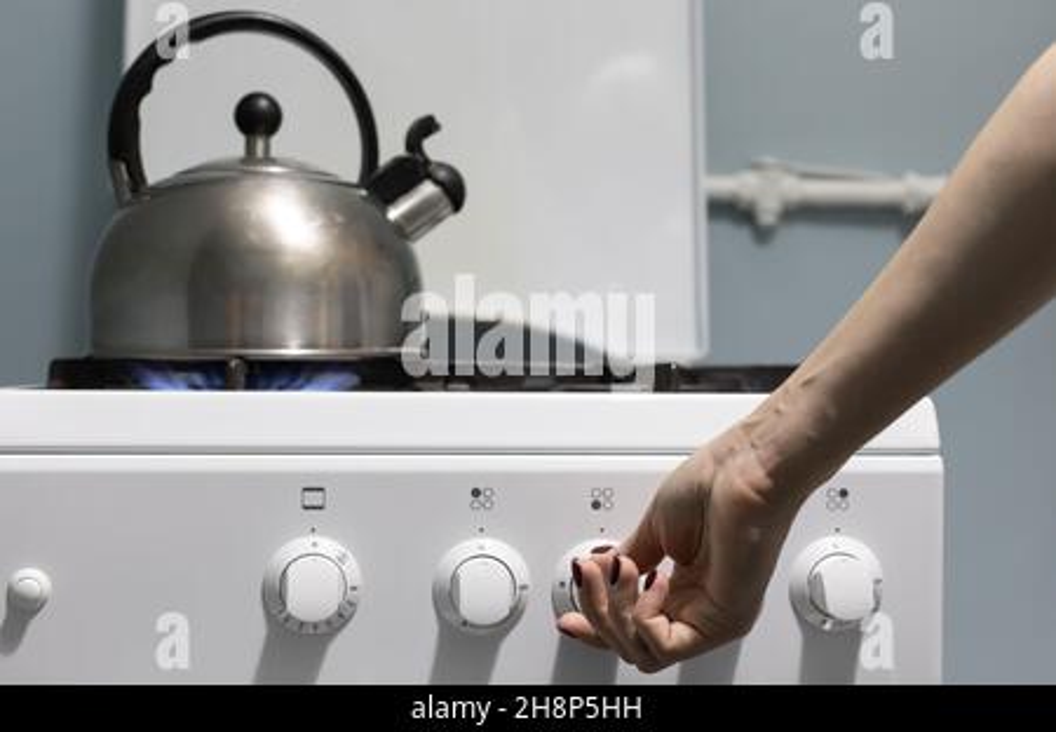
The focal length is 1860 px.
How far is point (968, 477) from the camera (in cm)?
155.6
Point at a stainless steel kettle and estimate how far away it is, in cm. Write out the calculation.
Location: (261, 233)
Edges: (97, 266), (463, 195)
Apparent size = sqrt((463 - 97)^2 + (266 - 195)^2) = 373 px
True size: about 22.7 cm
Depth = focal length * true size / apparent size = 1860 * 22.7 / 373 = 113.2 cm
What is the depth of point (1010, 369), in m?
1.575
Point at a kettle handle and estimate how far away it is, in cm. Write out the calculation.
Location: (205, 31)
Edges: (111, 111), (350, 69)
Apparent size = sqrt((350 - 111)^2 + (111 - 69)^2) = 243 px
True size: about 15.9 cm
Depth = focal length * true size / apparent size = 1860 * 15.9 / 243 = 121.7 cm
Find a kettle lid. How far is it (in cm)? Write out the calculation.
Location: (254, 148)
Edges: (153, 186), (350, 184)
Apparent size = sqrt((350 - 153)^2 + (186 - 184)^2) = 197 px
True size: about 12.7 cm
Depth = focal length * true size / apparent size = 1860 * 12.7 / 197 = 119.9 cm
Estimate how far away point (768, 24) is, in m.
1.552
